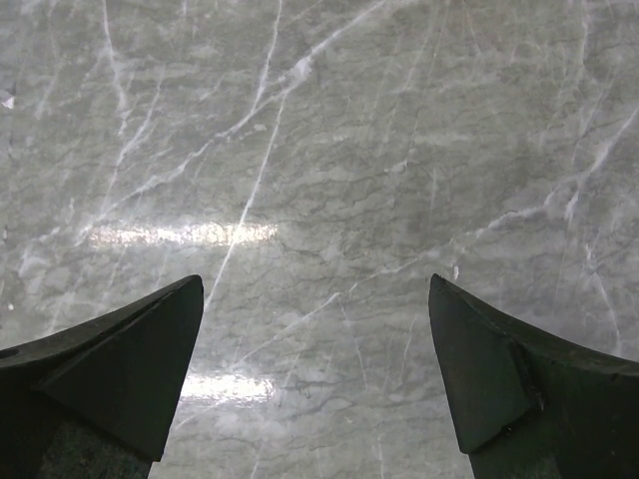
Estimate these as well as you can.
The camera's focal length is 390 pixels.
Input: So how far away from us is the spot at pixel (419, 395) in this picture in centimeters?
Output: From the viewpoint of this photo, the spot at pixel (419, 395) is 26.6 centimeters away.
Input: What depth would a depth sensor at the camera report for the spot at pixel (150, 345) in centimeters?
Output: The distance between the camera and the spot at pixel (150, 345) comes out to 10.7 centimeters.
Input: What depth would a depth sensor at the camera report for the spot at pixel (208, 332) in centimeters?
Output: The photo places the spot at pixel (208, 332) at a depth of 27.9 centimeters.
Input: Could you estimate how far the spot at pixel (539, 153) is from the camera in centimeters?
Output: In camera coordinates, the spot at pixel (539, 153) has a depth of 27.4 centimeters.
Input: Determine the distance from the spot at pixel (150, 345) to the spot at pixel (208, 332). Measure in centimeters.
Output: In the real scene, the spot at pixel (150, 345) and the spot at pixel (208, 332) are separated by 18.0 centimeters, point to point.
